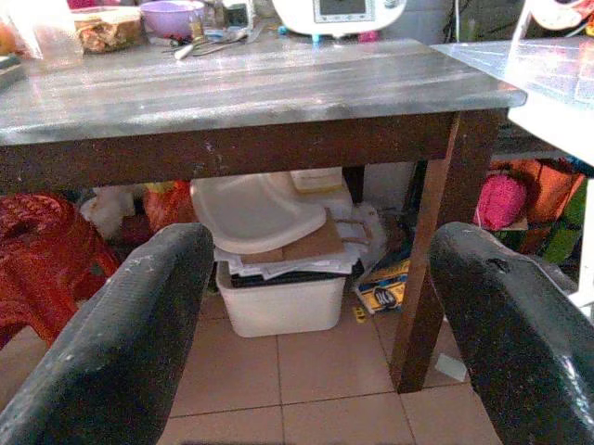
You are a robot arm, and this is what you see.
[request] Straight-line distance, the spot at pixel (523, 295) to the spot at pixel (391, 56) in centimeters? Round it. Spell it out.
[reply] sixty-three centimetres
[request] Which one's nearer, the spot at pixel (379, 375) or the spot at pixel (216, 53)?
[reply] the spot at pixel (216, 53)
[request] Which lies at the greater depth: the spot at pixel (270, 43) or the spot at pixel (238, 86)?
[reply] the spot at pixel (270, 43)
